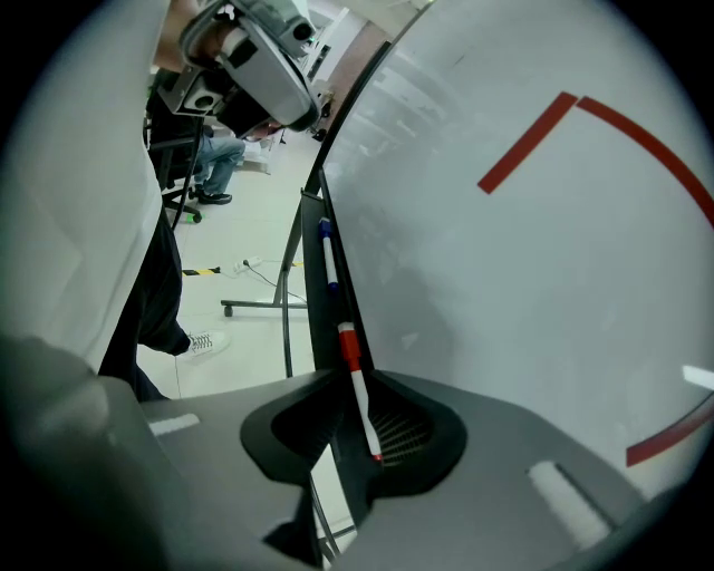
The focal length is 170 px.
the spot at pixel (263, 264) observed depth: 41.0 inches
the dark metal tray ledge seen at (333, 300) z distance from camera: 6.5 inches
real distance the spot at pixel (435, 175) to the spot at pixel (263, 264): 46.0 inches
